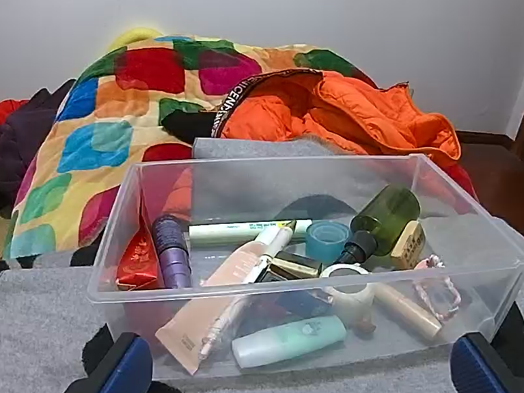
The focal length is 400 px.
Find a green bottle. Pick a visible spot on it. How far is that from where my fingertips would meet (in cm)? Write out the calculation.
Where the fingertips would meet: pixel (302, 332), depth ≈ 13.1 cm
Green bottle: pixel (394, 205), depth ≈ 32.7 cm
Forward = object depth - fingertip depth = 32.7 - 13.1 = 19.6 cm
Right of the fingertips ≈ 7.6 cm
Down from the fingertips ≈ -5.4 cm
Total distance = √(forward² + right² + down²) = √(19.6² + 7.6² + (-5.4)²) = 21.7 cm
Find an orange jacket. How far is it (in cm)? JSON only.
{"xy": [336, 108], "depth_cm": 54.4}
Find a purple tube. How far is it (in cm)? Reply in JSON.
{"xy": [170, 243], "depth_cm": 29.1}
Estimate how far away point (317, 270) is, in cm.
27.9
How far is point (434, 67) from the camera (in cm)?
196.3
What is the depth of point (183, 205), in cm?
32.5
